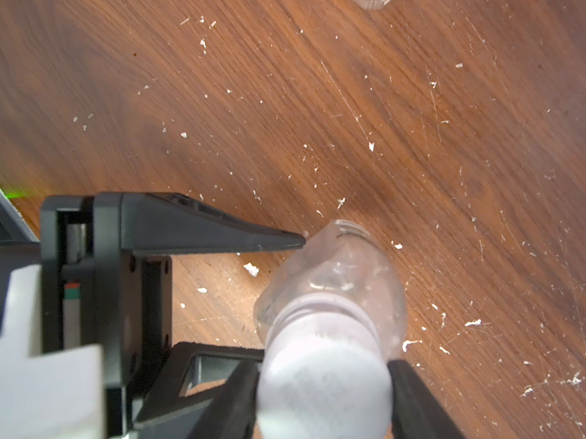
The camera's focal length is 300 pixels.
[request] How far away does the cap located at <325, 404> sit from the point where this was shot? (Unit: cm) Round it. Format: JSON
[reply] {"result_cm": 8}
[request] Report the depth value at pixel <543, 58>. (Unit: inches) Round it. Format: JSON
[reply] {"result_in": 9}
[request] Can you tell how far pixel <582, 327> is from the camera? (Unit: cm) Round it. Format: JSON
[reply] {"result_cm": 23}
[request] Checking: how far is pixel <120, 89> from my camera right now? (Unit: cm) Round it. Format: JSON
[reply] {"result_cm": 27}
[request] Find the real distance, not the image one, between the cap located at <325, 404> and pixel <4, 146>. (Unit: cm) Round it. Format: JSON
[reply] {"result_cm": 36}
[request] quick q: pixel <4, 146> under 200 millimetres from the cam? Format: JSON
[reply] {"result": false}
